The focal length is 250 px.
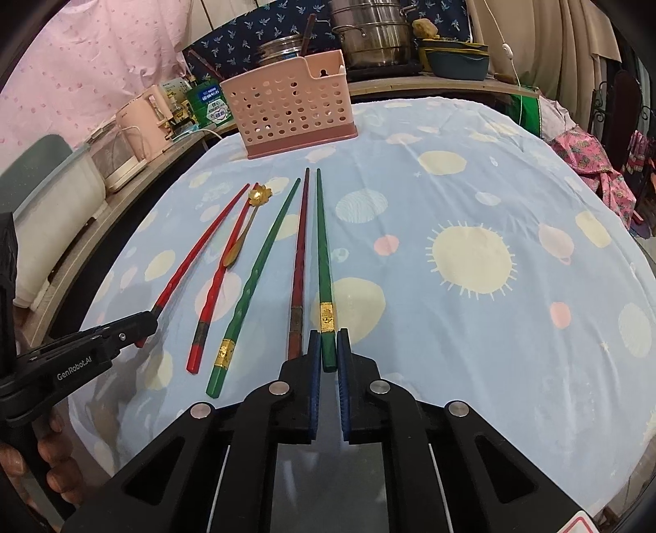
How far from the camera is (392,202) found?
213 millimetres

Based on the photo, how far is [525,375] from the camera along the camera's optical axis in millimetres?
98

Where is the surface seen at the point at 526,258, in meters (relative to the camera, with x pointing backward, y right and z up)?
(-0.143, 0.141, 0.012)

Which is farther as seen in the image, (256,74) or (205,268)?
(256,74)

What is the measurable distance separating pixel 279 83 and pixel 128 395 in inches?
16.00

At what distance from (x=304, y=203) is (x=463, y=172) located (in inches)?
6.58

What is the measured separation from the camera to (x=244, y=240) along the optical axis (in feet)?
0.75

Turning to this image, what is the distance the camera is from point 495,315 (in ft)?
0.41

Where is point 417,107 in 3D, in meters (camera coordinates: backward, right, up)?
(-0.415, 0.181, 0.346)

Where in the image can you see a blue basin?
[454, 60]

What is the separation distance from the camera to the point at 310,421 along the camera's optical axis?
67 mm

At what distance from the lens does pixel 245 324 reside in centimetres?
16.5

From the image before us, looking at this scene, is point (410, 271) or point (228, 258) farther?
point (228, 258)

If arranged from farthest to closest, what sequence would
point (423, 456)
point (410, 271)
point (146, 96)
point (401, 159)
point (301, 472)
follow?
1. point (146, 96)
2. point (401, 159)
3. point (410, 271)
4. point (301, 472)
5. point (423, 456)

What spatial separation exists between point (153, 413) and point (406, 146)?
37.2 centimetres

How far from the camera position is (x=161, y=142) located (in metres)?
0.63

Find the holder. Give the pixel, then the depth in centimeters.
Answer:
[287, 110], 31.5 centimeters

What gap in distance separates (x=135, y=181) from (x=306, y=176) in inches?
20.48

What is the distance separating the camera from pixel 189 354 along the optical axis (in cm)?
15.8
